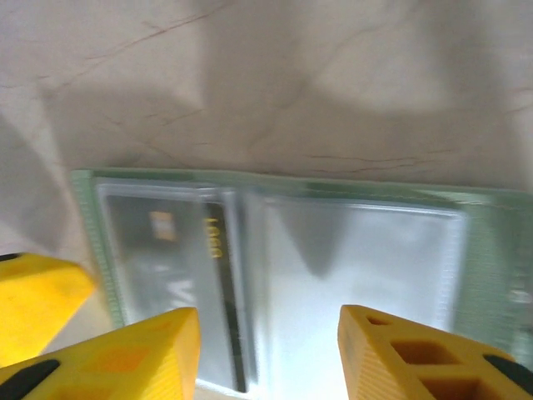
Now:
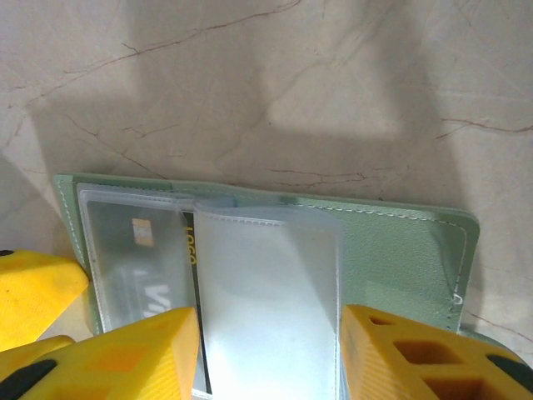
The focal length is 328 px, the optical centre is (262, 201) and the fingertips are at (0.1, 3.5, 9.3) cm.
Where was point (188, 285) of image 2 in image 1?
[215, 281]
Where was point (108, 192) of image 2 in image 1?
[127, 186]
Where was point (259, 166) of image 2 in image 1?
[296, 151]
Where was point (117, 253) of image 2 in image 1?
[138, 249]
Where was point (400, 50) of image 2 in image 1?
[466, 7]
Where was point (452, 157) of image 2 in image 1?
[528, 135]
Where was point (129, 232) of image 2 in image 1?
[150, 226]
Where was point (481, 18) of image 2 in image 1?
out of view
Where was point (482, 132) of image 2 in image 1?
out of view
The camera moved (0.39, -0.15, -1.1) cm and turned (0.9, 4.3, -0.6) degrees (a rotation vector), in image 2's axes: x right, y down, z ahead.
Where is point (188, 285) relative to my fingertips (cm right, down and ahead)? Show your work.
Same point in image 1: (215, 281)
Lens distortion: small
Without the rotation = (215, 281) rotated by (-0.9, -4.3, 0.6) degrees = (188, 287)
Shift in y = 287 − 285 = 2 px, too small to triangulate
Depth by eye ≈ 12.5 cm
Right of the camera = (x − centre x) × depth / focal length = (188 − 262) × 12.5 / 328 = -2.8 cm
Down from the camera = (y − centre y) × depth / focal length = (285 − 201) × 12.5 / 328 = 3.2 cm
From the fingertips = (right, down, depth) − fingertips = (-2.8, 3.2, 12.5) − (0.1, 3.5, 9.3) = (-2.9, -0.3, 3.2) cm
Would the fingertips close on that exact spot? no
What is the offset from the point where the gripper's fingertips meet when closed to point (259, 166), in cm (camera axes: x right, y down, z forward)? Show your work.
Same point in image 1: (296, 151)
Lens distortion: small
Without the rotation = (296, 151) rotated by (-0.9, -4.3, 0.6) degrees = (272, 157)
Shift in x = 272 − 259 = 13 px
Pixels from centre = 272 − 262 = 10 px
Depth = (focal length × move right − pixels from centre × move ahead) / shift = (328 × 0.39 − 10 × (-1.1)) / 13 = (127.92 − (-11)) / 13 = 138.92 / 13 = 10.7 cm
Right of the camera = (x − centre x) × depth / focal length = (259 − 262) × 10.7 / 328 = -0.1 cm
Down from the camera = (y − centre y) × depth / focal length = (166 − 201) × 10.7 / 328 = -1.1 cm
From the fingertips = (right, down, depth) − fingertips = (-0.1, -1.1, 10.7) − (0.1, 3.5, 9.3) = (-0.2, -4.6, 1.4) cm
Would the fingertips close on that exact spot? no
